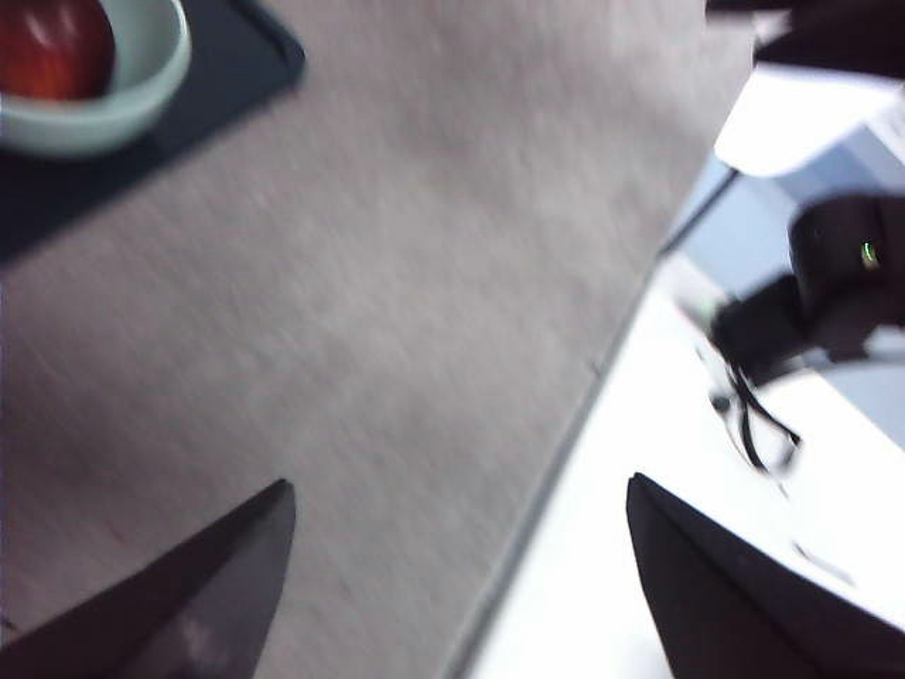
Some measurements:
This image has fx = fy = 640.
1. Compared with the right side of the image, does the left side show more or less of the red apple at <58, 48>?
more
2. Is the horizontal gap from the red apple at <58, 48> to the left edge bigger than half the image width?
no
